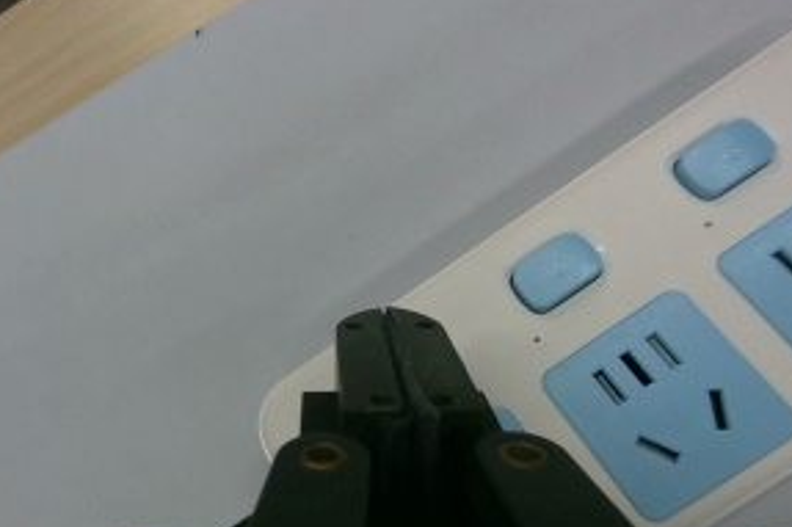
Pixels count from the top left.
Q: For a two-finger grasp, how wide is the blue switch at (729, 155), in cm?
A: Around 1.3 cm.
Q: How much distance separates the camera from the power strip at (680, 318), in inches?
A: Around 4.6 in.
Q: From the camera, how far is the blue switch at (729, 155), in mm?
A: Around 123 mm.
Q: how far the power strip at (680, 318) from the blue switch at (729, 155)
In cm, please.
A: Around 3.6 cm.
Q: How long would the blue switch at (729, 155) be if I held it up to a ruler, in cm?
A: Around 1.9 cm.
